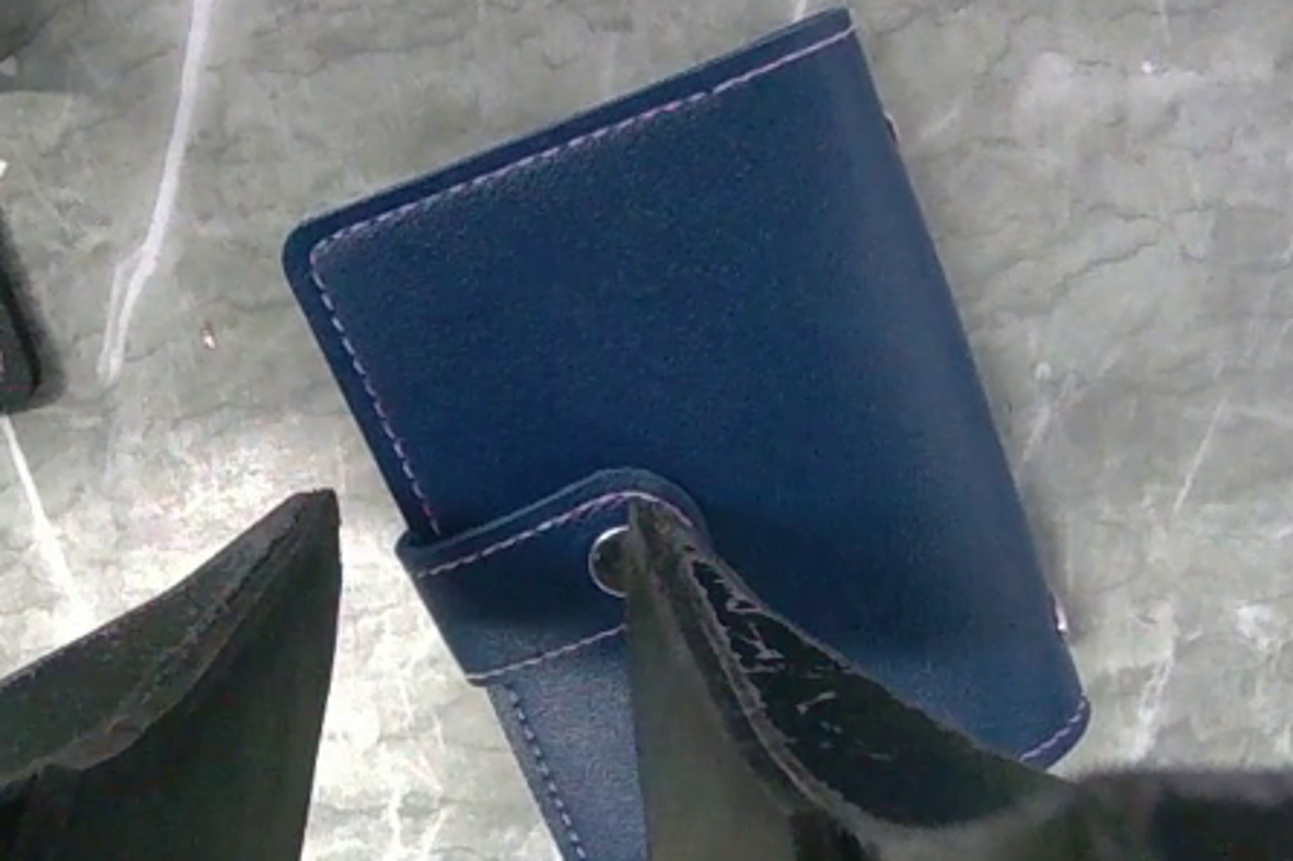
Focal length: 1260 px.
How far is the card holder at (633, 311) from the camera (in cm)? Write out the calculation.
Physical span: about 7.7 cm
Edge pixels: (422, 594), (976, 372)
Apparent span = sqrt((976 - 422)^2 + (594 - 372)^2) = 597 px
Depth = focal length * physical span / apparent span = 1260 * 7.7 / 597 = 16.3 cm
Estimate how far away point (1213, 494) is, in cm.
18.0
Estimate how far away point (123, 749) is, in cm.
7.5
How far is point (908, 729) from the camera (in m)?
0.081
